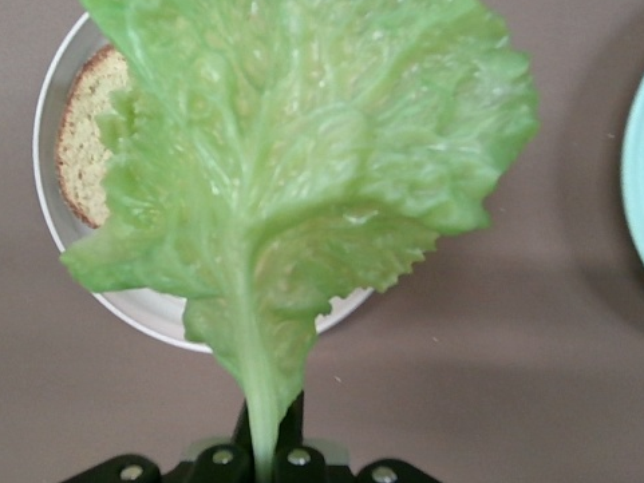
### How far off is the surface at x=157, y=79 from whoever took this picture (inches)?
4.3 in

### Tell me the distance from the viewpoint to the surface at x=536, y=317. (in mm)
282 mm

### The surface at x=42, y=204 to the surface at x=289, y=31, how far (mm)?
214 mm

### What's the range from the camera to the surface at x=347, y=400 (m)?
0.300 m

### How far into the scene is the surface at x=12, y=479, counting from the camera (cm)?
33.0 cm

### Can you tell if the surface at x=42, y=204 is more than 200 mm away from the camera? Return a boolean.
true

